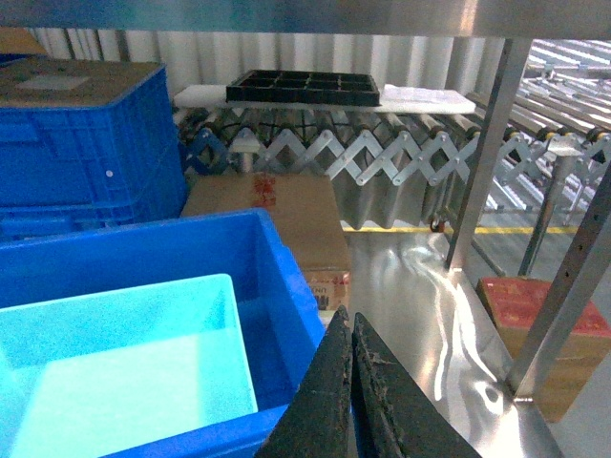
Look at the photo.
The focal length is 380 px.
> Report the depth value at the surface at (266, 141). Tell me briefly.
43.5 inches from the camera.
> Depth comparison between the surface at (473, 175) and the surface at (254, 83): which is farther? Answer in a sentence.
The surface at (254, 83) is further away.
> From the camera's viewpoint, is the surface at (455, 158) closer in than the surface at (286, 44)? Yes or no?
Yes.
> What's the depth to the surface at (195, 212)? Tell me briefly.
Approximately 36.1 inches.
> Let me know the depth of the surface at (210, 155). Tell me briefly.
Looks like 45.0 inches.
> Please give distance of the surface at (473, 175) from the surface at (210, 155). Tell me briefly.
28.8 inches
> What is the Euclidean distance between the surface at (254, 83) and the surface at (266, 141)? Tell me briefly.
roughly 11.8 inches
